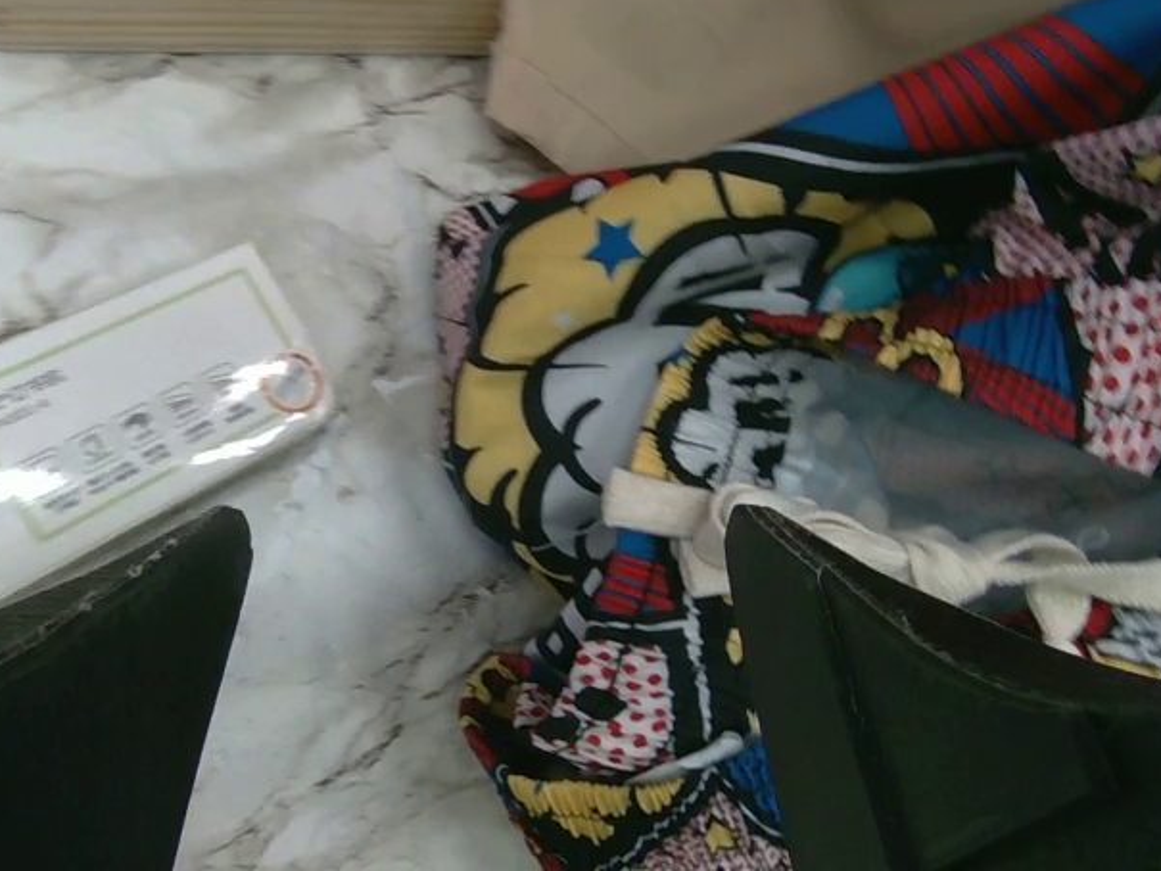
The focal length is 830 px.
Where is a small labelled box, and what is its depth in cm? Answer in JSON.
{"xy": [73, 432], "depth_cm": 20.4}
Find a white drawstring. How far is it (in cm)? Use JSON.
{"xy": [941, 564], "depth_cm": 19.4}
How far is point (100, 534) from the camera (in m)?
0.203
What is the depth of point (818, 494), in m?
0.216
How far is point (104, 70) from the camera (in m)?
0.256
